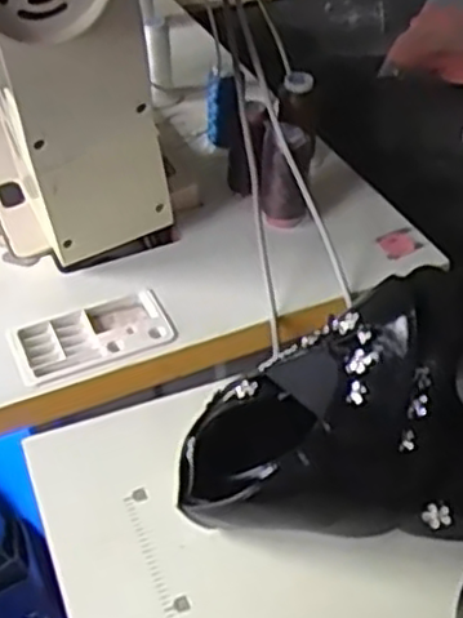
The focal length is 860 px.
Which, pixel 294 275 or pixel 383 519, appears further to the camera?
pixel 294 275

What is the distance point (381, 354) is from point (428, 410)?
0.178 feet

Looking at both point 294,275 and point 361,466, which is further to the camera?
point 294,275

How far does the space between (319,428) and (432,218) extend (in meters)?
0.496

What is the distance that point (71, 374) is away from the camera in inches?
31.32

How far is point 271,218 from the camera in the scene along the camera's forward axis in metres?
0.938

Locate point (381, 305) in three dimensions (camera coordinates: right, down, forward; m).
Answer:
(0.123, -0.004, 0.717)

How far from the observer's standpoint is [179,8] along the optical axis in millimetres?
1369

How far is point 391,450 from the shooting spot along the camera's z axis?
2.119 ft

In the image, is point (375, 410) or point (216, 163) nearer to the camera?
point (375, 410)

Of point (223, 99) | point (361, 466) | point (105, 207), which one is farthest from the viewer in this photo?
point (223, 99)

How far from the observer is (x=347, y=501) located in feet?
2.132

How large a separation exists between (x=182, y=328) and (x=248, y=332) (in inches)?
2.52

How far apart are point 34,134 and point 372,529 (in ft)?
1.435

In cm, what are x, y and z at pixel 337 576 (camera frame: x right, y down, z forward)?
(7.9, 20.0, 67.9)

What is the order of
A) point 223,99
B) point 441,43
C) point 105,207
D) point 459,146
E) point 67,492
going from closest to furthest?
point 67,492, point 105,207, point 223,99, point 459,146, point 441,43

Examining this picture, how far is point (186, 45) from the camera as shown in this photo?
130.3 centimetres

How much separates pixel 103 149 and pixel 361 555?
422mm

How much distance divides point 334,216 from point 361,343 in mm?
318

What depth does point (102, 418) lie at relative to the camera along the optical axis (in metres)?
0.777

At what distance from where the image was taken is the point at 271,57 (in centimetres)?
132.1

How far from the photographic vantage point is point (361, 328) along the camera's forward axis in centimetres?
68.8

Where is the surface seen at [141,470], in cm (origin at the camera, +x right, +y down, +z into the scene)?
(-7.6, 13.3, 73.0)
